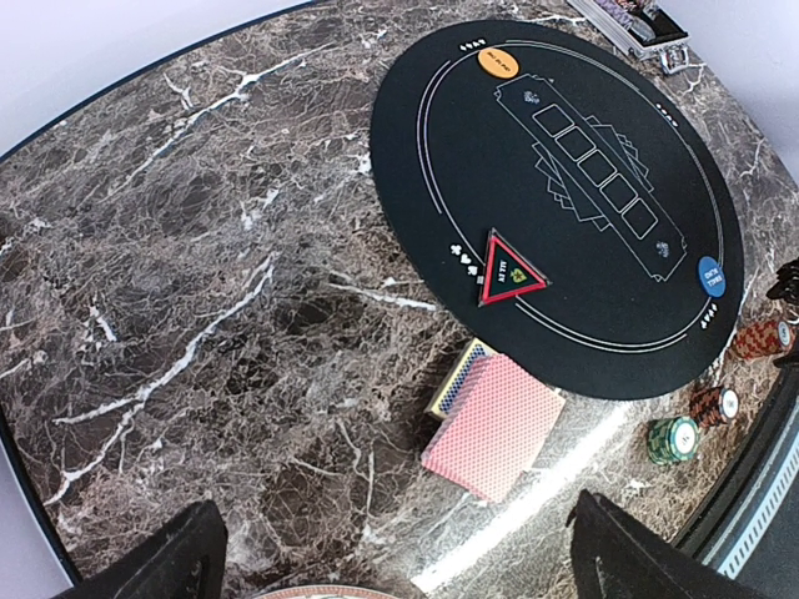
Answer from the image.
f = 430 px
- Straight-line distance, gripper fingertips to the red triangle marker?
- about 28.6 cm
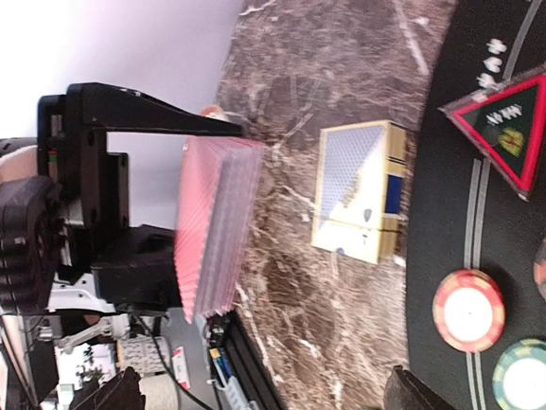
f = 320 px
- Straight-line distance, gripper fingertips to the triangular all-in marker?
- about 16.7 cm
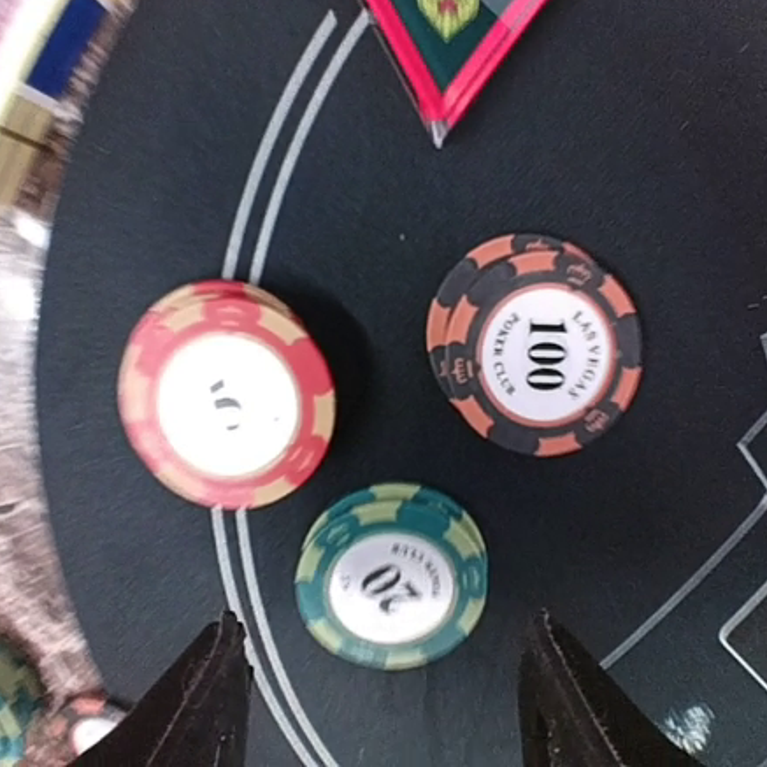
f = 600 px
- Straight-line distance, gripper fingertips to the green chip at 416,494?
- about 3.4 cm
